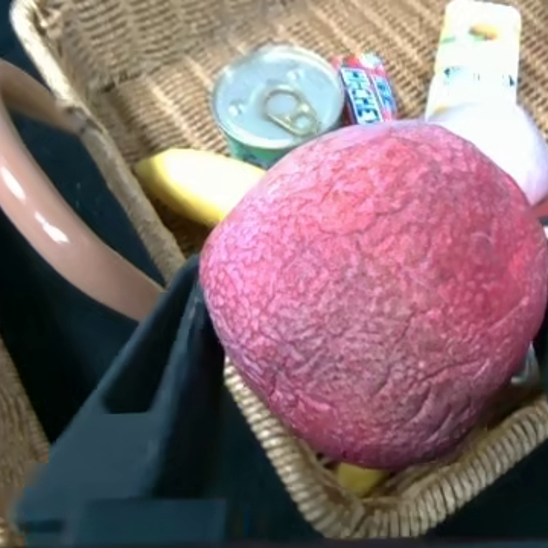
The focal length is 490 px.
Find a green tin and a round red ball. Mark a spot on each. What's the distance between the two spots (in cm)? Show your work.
Green tin: pixel (277, 101), depth ≈ 23.1 cm
Round red ball: pixel (378, 289), depth ≈ 8.0 cm
Offset in the image plane ≈ 9.0 cm
Depth offset = 23.1 - 8.0 = 15.1 cm
Distance = √(offset in the image plane² + depth offset²) = √(9.0² + 15.1²) = 17.6 cm
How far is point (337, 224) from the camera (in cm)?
8.2
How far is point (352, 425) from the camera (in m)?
0.085
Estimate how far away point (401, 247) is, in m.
0.081
